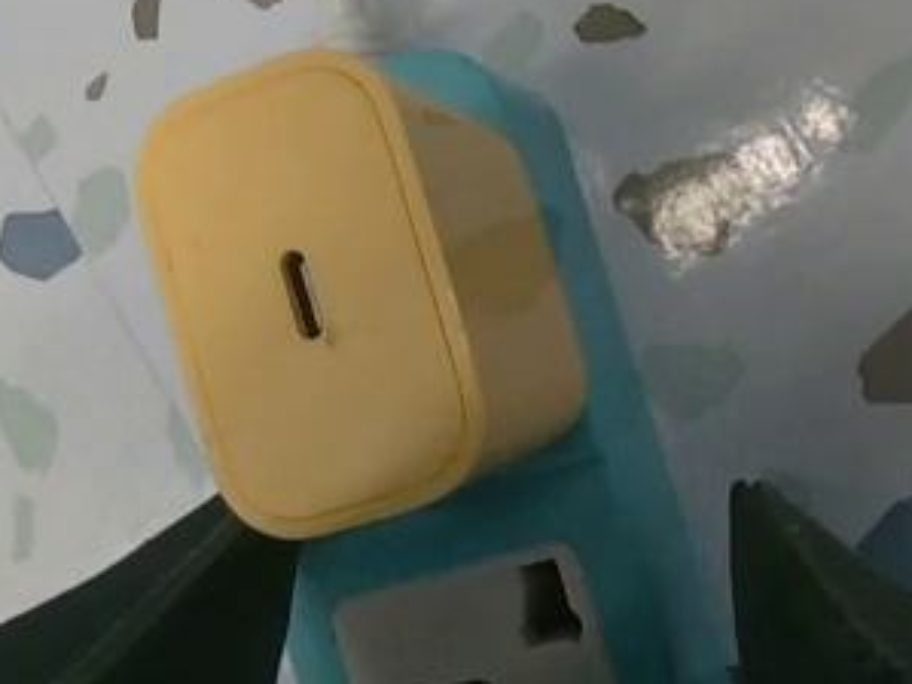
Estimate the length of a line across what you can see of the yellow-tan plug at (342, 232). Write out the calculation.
Physical span ≈ 4.2 cm
Endpoints: (289, 57), (424, 501)
Span in pixels = √((424 − 289)² + (501 − 57)²) = 464 px
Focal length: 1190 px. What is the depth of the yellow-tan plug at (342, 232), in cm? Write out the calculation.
Depth = focal length × physical span ÷ span in pixels = 1190 × 4.2 ÷ 464 = 10.8 cm
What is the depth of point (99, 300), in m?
0.193
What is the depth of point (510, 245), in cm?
12.6
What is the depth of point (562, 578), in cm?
13.7
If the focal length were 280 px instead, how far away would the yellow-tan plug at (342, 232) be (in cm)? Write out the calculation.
Depth = focal length × physical span ÷ span in pixels = 280 × 4.2 ÷ 464 = 2.5 cm
